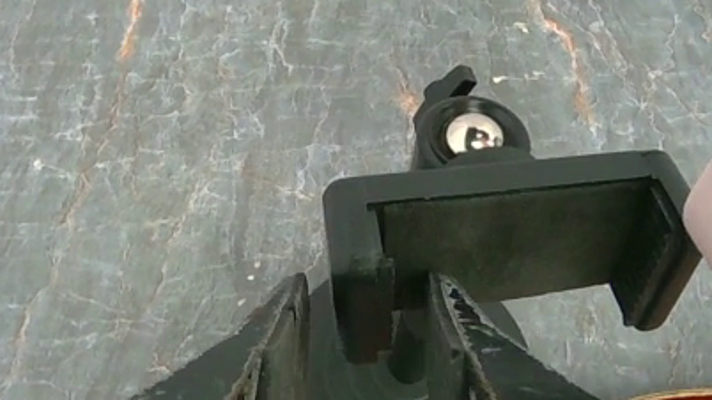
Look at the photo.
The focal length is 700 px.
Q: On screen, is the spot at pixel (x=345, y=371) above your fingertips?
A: No.
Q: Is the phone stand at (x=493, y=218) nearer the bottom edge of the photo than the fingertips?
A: No.
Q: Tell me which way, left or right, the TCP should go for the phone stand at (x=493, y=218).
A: Right.
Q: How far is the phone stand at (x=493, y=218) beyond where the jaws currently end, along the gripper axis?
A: 0.5 centimeters.
